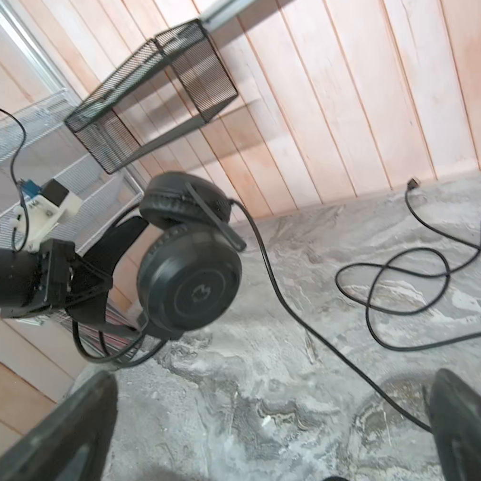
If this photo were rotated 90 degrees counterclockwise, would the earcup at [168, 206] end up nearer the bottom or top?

bottom

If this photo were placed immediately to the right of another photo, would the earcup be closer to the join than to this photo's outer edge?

yes

